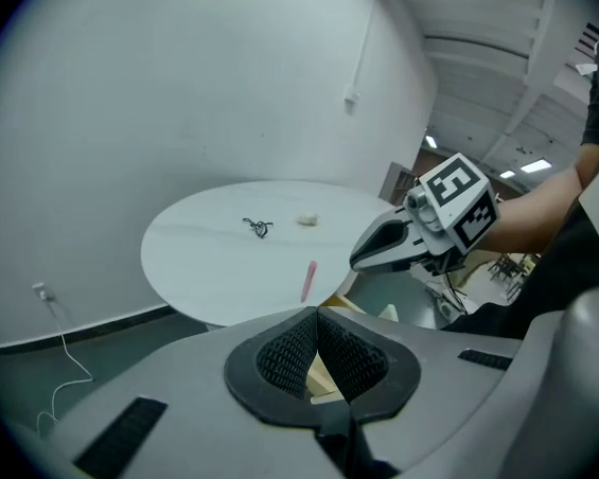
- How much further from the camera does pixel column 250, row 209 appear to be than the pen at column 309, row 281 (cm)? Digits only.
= 19.7
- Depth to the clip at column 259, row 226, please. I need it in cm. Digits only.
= 42.7
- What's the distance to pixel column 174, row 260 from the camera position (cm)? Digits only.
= 27.0
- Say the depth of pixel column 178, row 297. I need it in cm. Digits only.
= 21.6
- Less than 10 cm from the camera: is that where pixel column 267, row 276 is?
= Nope
